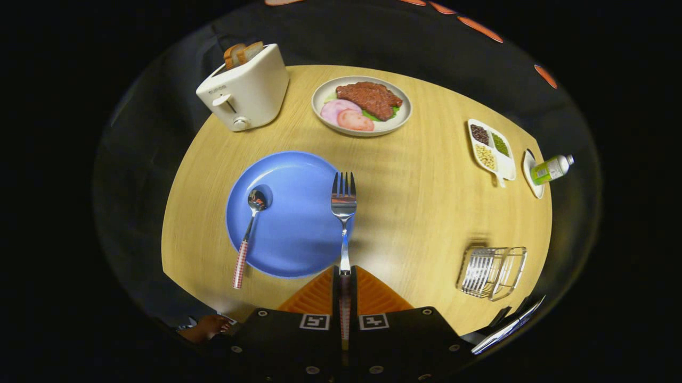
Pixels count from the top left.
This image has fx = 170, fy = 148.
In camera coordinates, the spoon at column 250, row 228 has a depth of 231 mm.
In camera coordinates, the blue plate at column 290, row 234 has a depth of 252 mm.
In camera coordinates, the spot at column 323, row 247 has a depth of 241 mm.
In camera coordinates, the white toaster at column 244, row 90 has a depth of 197 mm.
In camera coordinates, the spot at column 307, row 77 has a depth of 360 mm.
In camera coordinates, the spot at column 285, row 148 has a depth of 300 mm.
